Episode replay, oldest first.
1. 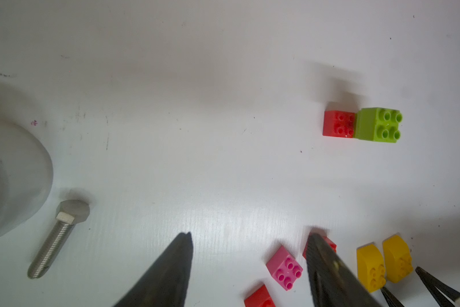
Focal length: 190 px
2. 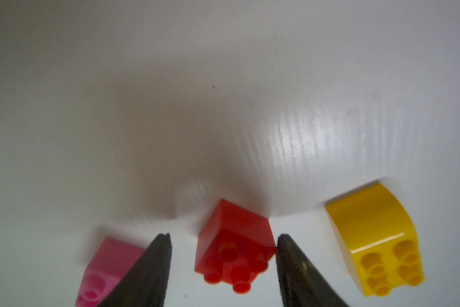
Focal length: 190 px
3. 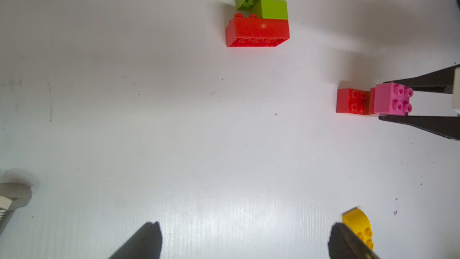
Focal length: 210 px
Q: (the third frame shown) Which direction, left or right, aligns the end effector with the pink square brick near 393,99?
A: Right
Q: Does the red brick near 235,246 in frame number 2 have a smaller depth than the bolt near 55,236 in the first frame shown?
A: Yes
